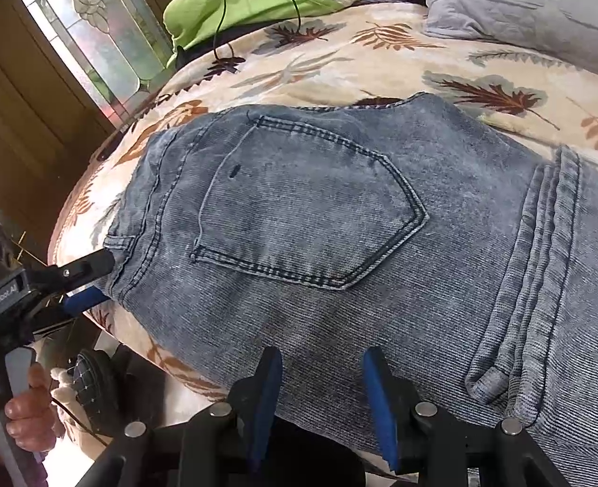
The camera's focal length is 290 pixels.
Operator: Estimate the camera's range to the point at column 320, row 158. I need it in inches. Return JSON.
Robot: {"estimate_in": 7.1}
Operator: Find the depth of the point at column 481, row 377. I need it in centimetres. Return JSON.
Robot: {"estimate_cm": 10.4}
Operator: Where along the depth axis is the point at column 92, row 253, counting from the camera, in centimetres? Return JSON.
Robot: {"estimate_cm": 17.1}
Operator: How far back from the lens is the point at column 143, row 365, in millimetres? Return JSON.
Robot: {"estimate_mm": 714}
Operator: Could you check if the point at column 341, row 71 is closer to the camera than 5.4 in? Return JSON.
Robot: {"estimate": false}
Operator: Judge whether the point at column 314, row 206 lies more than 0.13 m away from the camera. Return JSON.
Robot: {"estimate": true}
